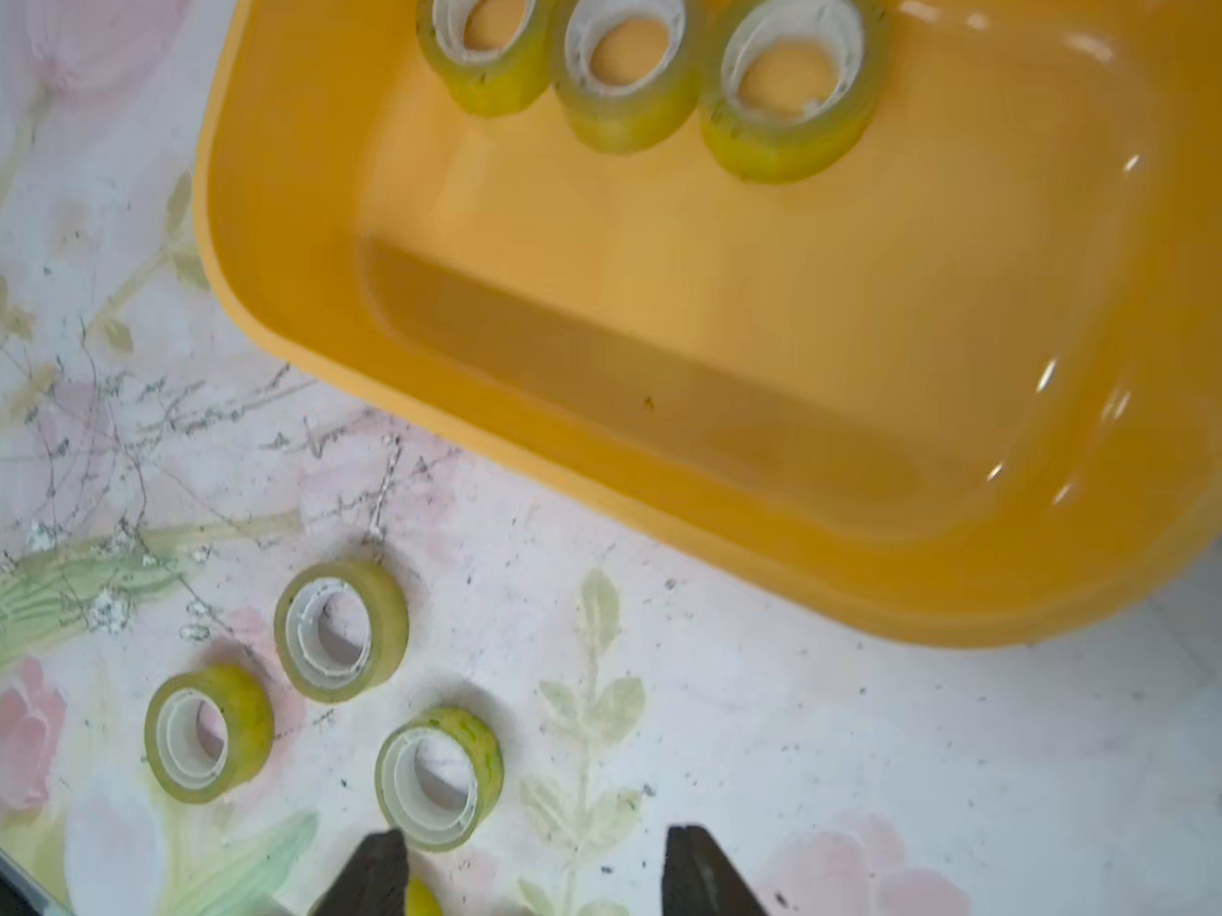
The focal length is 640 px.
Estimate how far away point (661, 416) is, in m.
0.199
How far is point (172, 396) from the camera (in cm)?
27.0
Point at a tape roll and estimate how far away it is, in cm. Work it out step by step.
Position in the image: (806, 1)
Endpoints: (702, 72), (885, 72)
Size in the image = 885 − 702 = 183 px
Physical size ≈ 4.7 cm
Distance from the camera = focal length × physical size / size in the image = 640 × 4.7 / 183 = 16.4 cm
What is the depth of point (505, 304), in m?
0.217
